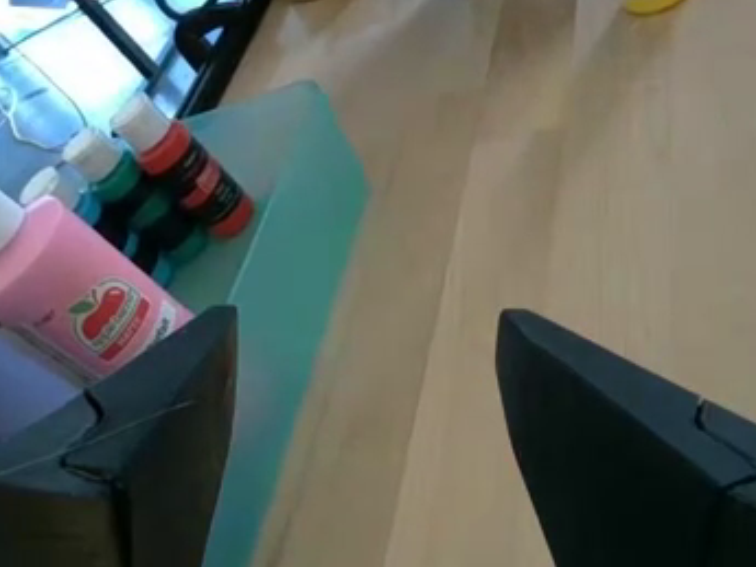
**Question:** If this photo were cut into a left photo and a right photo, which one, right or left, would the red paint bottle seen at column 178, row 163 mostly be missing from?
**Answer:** right

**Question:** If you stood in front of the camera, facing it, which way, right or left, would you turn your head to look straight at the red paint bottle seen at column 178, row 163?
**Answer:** right

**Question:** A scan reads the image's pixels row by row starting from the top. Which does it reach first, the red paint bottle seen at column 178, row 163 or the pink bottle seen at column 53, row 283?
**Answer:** the red paint bottle

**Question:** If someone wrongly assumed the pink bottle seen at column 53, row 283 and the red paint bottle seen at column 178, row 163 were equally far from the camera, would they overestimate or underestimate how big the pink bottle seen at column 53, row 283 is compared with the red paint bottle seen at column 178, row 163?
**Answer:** overestimate

